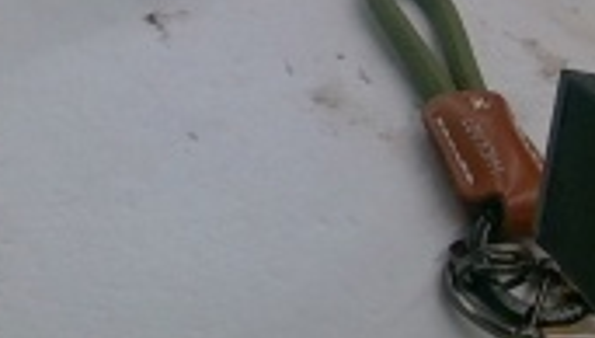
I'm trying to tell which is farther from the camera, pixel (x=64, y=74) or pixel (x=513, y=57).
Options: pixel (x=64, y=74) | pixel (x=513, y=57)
pixel (x=513, y=57)
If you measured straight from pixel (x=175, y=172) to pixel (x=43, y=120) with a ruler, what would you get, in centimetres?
3.3 cm
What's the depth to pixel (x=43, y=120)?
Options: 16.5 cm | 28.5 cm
16.5 cm
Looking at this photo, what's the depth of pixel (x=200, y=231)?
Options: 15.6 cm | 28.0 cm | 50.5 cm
15.6 cm
